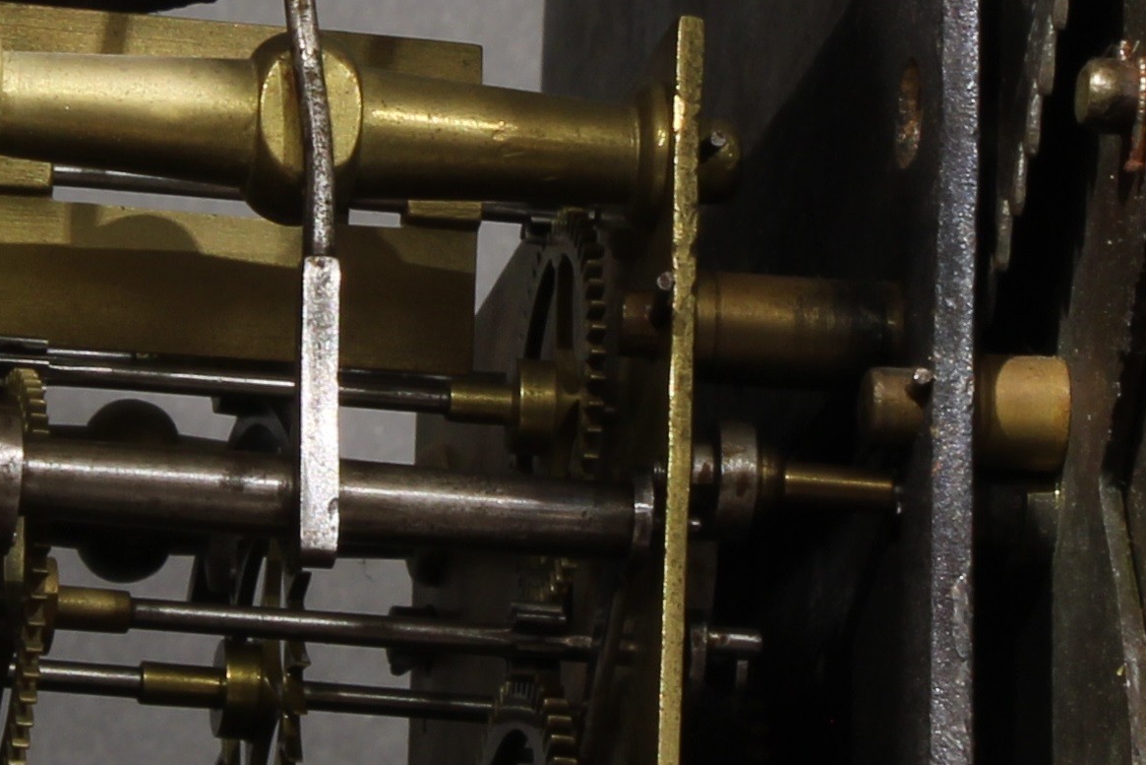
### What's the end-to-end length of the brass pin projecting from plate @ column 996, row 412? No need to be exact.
~0.02m

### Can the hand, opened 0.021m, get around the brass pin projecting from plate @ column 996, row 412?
Yes

